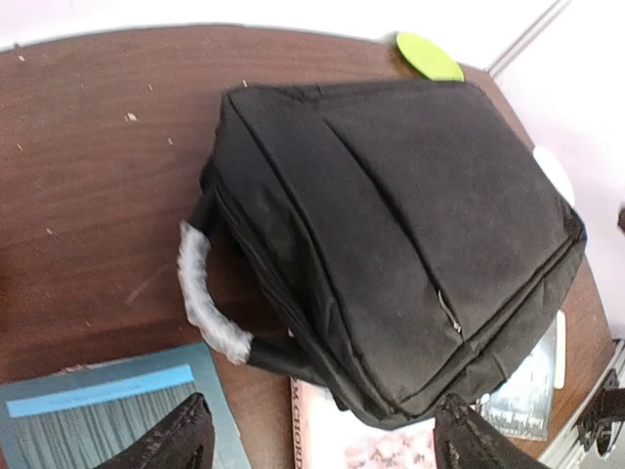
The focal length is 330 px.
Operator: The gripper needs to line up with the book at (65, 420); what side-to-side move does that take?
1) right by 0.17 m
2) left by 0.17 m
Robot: 2
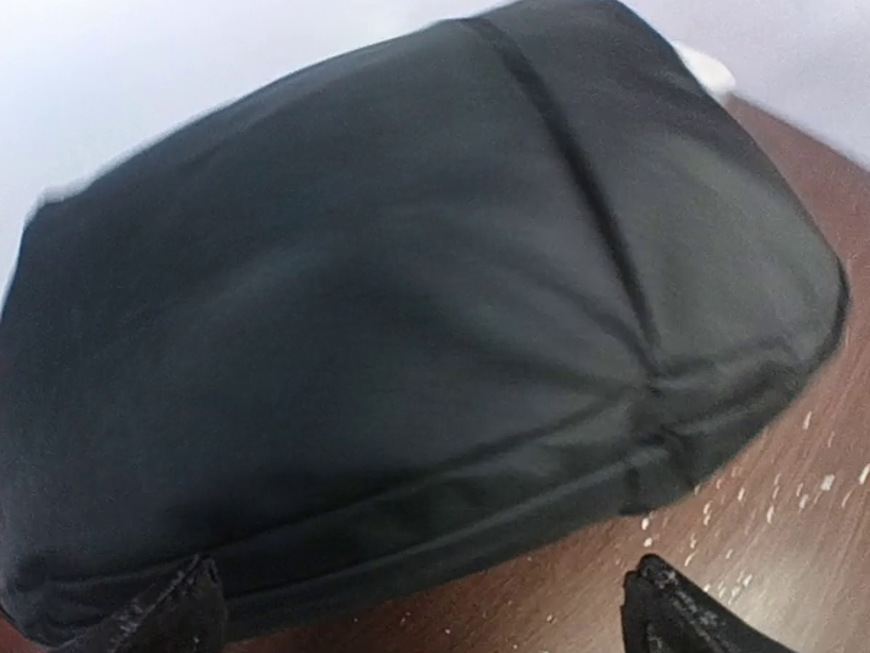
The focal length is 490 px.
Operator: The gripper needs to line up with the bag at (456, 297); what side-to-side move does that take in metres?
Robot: right by 0.01 m
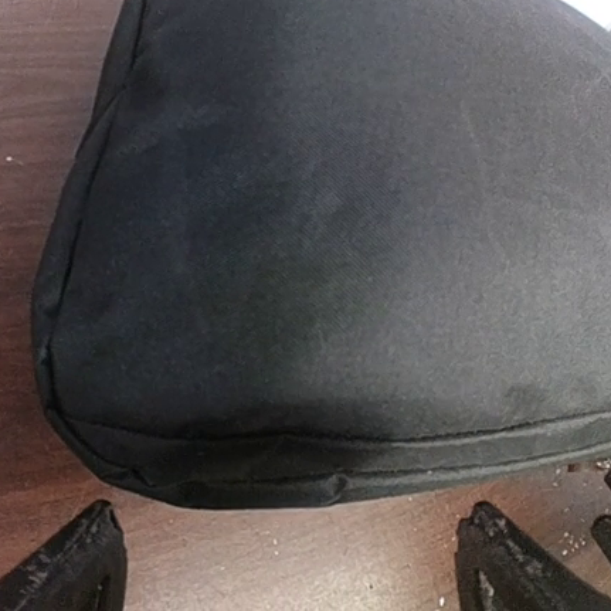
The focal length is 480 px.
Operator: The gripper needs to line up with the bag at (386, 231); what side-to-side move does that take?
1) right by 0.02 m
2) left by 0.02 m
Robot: 1
